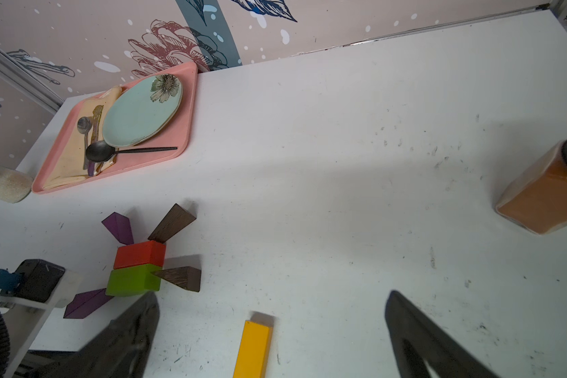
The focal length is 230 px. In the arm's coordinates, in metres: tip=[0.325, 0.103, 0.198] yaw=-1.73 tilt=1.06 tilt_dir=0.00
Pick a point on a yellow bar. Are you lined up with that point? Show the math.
Yellow bar: at (257, 333)
Where the gripper would land if it went straight down: (317, 321)
Error right in the picture: about -0.064 m
Error up in the picture: about -0.011 m
Picture right, in the arm's axes = (cos(yaw), sin(yaw)) = (cos(-1.73), sin(-1.73)) = (-0.159, -0.987)
Picture up, in the arm's axes = (-sin(yaw), cos(yaw)) = (0.987, -0.159)
Move = error right * picture right + error up * picture up = -0.064 * (-0.159, -0.987) + (-0.011) * (0.987, -0.159) = (-0.001, 0.065) m
Goal = tip + move = (0.325, 0.103) + (-0.001, 0.065) = (0.324, 0.168) m
Distance to move = sqrt((-0.001)^2 + 0.065^2) = 0.065 m
Lined up (within 0.02 m)? 0.065 >= 0.02, so no
